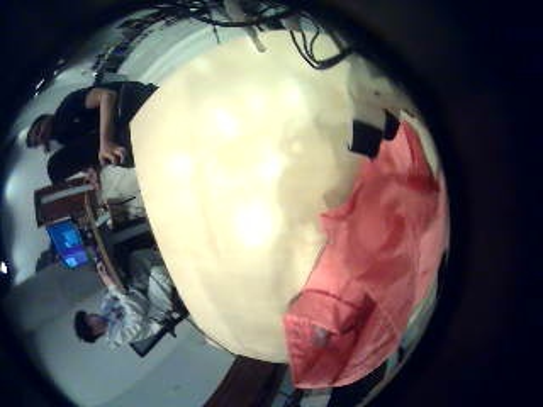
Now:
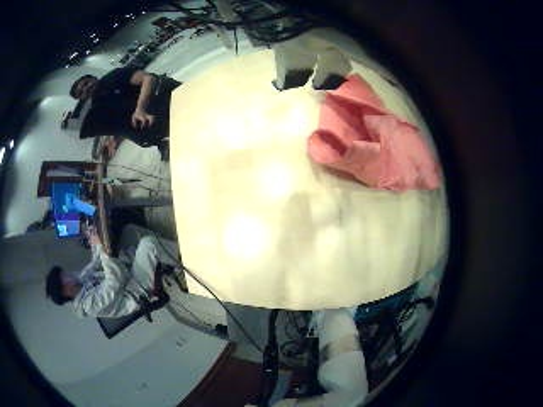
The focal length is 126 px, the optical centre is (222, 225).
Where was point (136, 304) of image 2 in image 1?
[160, 325]
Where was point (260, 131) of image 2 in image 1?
[279, 256]
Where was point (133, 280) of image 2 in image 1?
[152, 307]
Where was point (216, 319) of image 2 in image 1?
hidden
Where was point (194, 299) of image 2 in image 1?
hidden
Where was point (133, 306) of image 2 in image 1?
[157, 327]
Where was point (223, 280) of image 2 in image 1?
[237, 346]
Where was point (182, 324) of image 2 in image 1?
hidden
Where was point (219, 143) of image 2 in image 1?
[217, 254]
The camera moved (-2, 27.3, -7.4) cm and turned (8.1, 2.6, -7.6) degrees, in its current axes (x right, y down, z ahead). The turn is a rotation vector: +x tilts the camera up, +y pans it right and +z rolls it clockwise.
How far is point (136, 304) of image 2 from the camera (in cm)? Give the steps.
In image 1: (160, 325)
Lens distortion: too large to triangulate
Depth ≈ 74.5 cm
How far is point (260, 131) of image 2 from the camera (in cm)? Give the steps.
In image 1: (279, 256)
Lens distortion: too large to triangulate
Depth ≈ 22.5 cm
